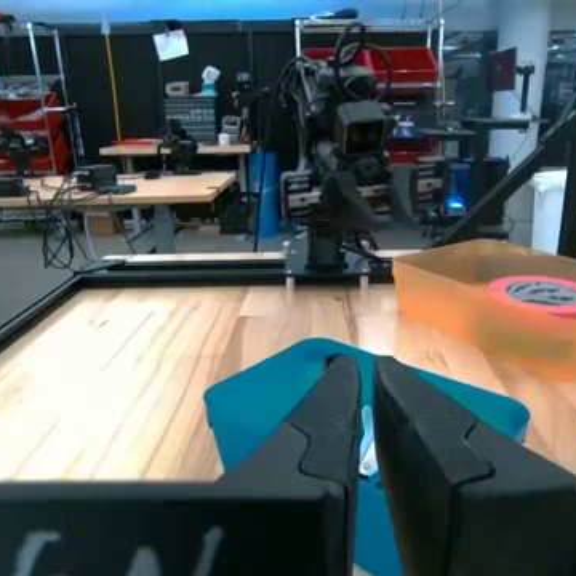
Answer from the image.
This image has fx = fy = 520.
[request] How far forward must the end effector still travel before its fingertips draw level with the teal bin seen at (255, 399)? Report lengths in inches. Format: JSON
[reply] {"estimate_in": 9.1}
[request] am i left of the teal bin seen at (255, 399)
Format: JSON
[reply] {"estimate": false}
